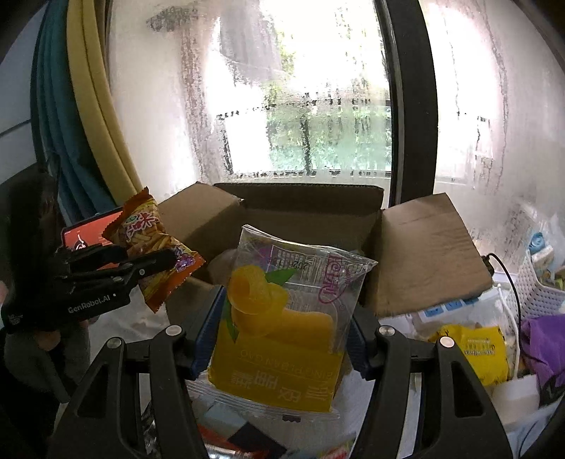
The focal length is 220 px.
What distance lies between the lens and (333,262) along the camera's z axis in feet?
0.318

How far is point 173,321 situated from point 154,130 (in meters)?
1.521

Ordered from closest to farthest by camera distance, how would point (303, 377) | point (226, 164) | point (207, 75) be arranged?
point (303, 377) < point (207, 75) < point (226, 164)

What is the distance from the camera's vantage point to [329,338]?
0.088m

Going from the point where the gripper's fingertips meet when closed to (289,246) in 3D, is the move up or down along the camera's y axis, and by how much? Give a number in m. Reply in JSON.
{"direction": "up", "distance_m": 0.029}

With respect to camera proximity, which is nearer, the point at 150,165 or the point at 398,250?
the point at 398,250

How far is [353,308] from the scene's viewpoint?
0.301 feet

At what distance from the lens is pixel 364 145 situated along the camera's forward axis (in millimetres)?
1543

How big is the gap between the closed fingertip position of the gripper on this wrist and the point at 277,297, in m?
0.035

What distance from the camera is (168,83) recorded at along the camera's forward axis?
3.987 feet

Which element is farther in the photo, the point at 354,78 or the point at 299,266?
the point at 354,78

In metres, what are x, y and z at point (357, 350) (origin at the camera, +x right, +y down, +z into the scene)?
(0.033, 0.050, 0.077)

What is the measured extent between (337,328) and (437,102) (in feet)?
1.188

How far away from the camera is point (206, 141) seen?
1.682m

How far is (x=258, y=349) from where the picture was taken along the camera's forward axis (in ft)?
0.293

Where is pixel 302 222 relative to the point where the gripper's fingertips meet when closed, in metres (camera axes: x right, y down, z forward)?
(0.041, -0.052, 0.280)

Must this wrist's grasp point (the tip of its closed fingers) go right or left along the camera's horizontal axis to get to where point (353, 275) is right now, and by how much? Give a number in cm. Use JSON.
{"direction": "right", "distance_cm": 3.3}

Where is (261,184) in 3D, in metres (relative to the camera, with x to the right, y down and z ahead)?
(-0.026, -0.067, 0.308)

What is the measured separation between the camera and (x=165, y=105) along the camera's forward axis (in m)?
1.281

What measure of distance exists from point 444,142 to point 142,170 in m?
2.317

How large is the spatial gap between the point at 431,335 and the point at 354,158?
5.434 feet

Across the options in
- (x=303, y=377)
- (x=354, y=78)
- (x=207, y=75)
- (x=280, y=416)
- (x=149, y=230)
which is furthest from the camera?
(x=207, y=75)

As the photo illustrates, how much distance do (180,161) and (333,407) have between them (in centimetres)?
178.8

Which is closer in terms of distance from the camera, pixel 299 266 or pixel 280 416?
pixel 299 266

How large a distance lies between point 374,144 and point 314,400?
178.0cm

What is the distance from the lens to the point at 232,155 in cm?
189.4

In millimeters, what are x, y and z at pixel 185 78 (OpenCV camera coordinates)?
(-775, -1251, 1340)
